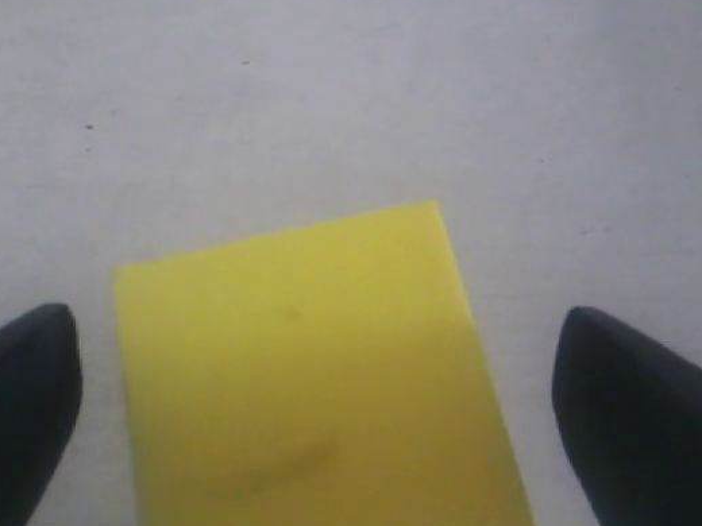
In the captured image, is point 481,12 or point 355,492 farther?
point 481,12

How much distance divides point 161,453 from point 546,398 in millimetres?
108

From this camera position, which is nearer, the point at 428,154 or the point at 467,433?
the point at 467,433

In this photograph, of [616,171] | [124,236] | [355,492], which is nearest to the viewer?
[355,492]

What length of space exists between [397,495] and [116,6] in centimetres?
16.8

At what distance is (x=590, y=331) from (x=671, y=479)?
0.026 metres

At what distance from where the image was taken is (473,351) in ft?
0.383

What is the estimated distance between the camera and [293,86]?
0.641 feet

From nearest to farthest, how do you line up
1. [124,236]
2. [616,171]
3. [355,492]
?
1. [355,492]
2. [124,236]
3. [616,171]

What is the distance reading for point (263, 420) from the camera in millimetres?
109

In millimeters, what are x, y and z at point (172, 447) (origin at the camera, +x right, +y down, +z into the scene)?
(-29, 29, 107)

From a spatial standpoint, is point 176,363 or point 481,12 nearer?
point 176,363

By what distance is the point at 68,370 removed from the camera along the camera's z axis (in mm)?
107

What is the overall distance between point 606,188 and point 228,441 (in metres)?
0.141

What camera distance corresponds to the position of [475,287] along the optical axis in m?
0.183

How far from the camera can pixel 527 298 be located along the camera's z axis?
0.184 meters

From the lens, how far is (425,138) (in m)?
0.195

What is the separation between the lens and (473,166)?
7.65 inches

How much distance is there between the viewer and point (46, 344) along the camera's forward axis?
10.3 cm

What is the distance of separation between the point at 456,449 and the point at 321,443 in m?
0.022

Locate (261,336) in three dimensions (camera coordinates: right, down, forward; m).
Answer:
(-0.016, 0.013, 0.113)

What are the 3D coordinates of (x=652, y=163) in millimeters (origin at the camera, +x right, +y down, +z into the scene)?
(92, -30, 201)

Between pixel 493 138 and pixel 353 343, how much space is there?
10.7cm
